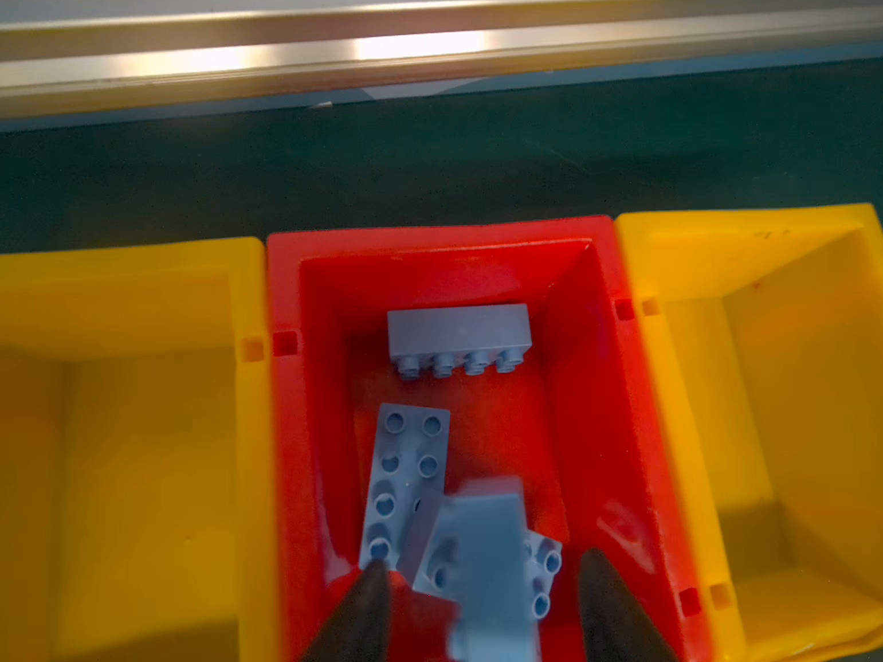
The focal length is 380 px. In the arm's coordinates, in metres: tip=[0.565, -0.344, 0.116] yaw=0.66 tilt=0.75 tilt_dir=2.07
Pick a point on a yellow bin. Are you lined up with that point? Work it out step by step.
Yellow bin: pixel (843, 539)
Going straight down, the gripper lands at: (457, 536)
Gap right in the image ≈ 0.175 m
Gap up in the image ≈ -0.009 m
Image right, in the arm's axes = (cos(yaw), sin(yaw)) = (cos(0.66), sin(0.66)) = (0.790, 0.613)
Image up, in the arm's axes = (-sin(yaw), cos(yaw)) = (-0.613, 0.790)
Move = gap right × image right + gap up × image up = 0.175 × (0.790, 0.613) + (-0.009) × (-0.613, 0.790) = (0.144, 0.100) m
Goal = tip + move = (0.565, -0.344) + (0.144, 0.100) = (0.709, -0.244) m
Length of the move = √(0.144² + 0.100²) = 0.175 m
Lined up (within 0.02 m)? 0.175 ≥ 0.02, so no
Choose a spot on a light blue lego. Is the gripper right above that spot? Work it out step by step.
Light blue lego: pixel (472, 338)
Going straight down, the gripper lands at: (457, 536)
Gap right in the image ≈ 0.008 m
Gap up in the image ≈ 0.071 m
Image right, in the arm's axes = (cos(yaw), sin(yaw)) = (cos(0.66), sin(0.66)) = (0.790, 0.613)
Image up, in the arm's axes = (-sin(yaw), cos(yaw)) = (-0.613, 0.790)
Move = gap right × image right + gap up × image up = 0.008 × (0.790, 0.613) + 0.071 × (-0.613, 0.790) = (-0.037, 0.061) m
Goal = tip + move = (0.565, -0.344) + (-0.037, 0.061) = (0.528, -0.283) m
Length of the move = √((-0.037)² + 0.061²) = 0.071 m
Lined up (within 0.02 m)? 0.071 ≥ 0.02, so no
